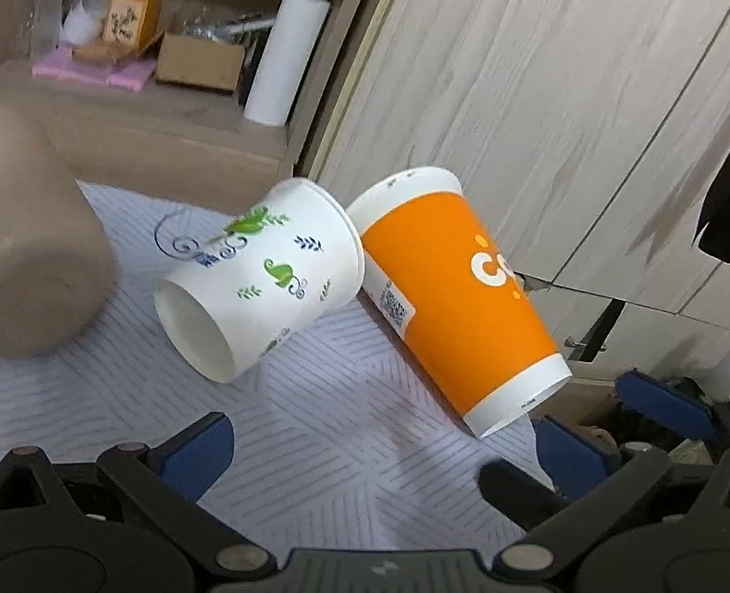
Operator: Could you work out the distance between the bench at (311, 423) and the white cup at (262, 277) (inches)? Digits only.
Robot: 2.8
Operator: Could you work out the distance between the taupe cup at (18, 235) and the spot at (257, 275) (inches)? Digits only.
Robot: 3.7
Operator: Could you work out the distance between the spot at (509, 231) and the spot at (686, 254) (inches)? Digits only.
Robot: 14.5
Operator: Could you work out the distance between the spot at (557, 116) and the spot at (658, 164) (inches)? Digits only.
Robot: 7.5
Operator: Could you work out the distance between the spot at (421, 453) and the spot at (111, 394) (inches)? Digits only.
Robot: 5.7
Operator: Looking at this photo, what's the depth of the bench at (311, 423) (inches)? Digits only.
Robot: 8.4
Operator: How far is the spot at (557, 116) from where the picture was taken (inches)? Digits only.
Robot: 20.0
